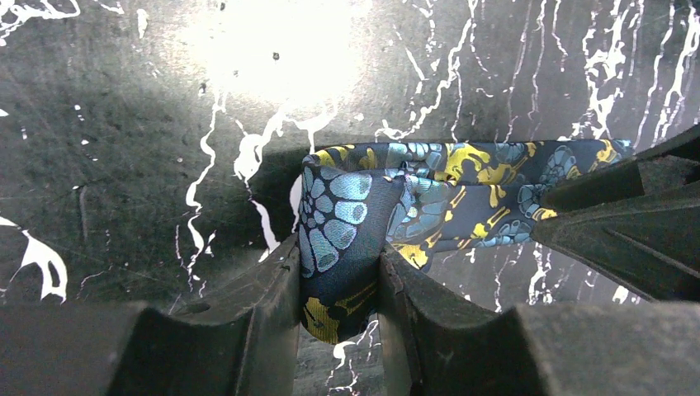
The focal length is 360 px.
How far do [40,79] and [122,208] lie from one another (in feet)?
0.169

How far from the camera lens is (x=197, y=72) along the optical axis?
0.463ft

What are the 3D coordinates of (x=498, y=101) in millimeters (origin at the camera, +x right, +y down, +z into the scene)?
(94, -60, 215)

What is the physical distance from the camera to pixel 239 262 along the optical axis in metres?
0.169

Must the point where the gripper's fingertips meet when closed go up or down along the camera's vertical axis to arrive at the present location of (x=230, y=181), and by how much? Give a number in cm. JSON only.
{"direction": "up", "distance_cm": 2.6}

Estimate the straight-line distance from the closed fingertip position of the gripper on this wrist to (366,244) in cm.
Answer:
3.5

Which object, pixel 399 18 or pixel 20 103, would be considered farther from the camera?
pixel 399 18

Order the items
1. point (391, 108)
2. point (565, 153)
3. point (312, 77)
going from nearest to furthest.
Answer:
point (312, 77) < point (391, 108) < point (565, 153)

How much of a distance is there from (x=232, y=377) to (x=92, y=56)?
12.7 cm

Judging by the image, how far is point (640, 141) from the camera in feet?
0.971

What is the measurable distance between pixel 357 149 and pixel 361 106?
2.6 cm

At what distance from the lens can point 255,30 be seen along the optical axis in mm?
147

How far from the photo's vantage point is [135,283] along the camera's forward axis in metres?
0.151

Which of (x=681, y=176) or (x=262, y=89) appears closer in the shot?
(x=262, y=89)

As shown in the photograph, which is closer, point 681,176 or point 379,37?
point 379,37

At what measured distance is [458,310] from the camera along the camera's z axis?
0.240 ft

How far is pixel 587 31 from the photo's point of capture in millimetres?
234

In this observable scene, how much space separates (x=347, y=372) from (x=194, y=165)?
0.151 metres

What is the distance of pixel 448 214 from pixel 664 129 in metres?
0.258

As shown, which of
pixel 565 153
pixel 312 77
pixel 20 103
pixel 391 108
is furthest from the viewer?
pixel 565 153

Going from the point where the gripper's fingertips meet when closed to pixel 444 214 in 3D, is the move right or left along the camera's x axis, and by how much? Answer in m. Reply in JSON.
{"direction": "right", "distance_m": 0.055}

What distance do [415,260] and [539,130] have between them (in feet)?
0.462

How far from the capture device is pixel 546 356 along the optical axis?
0.031 metres

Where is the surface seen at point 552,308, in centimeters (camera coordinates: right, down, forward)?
(2.0, 1.0, 3.4)

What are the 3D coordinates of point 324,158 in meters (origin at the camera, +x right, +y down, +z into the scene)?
(-0.007, -0.017, 0.144)

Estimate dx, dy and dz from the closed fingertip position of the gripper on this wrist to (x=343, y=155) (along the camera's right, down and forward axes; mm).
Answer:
(3, -38, 6)

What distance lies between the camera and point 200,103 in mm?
144
